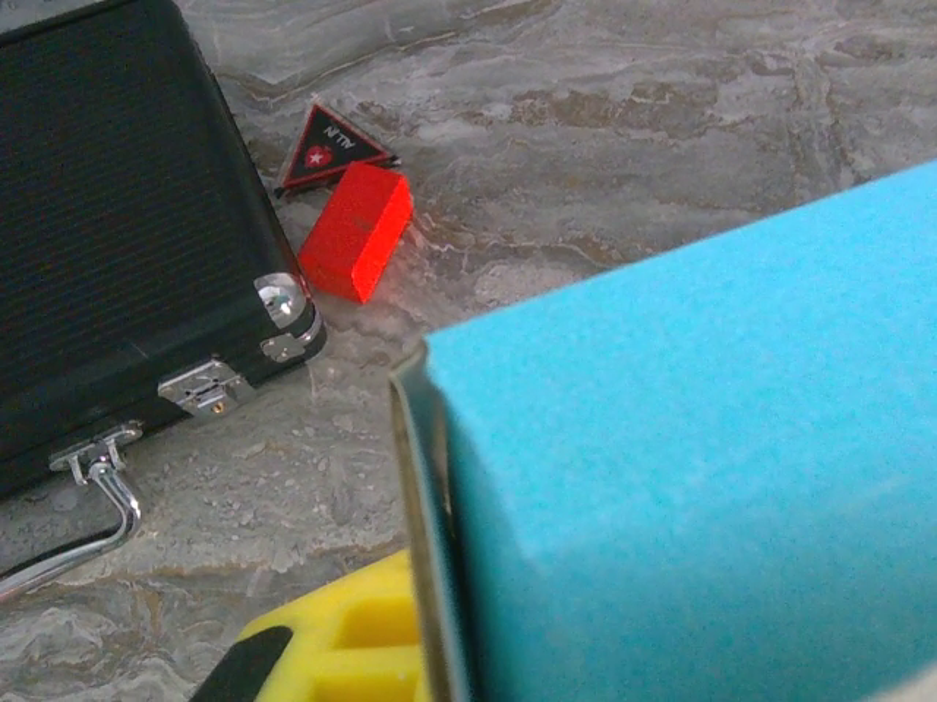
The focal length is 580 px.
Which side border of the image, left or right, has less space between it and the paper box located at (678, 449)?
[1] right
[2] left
1
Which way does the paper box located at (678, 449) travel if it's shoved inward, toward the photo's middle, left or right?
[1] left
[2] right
1
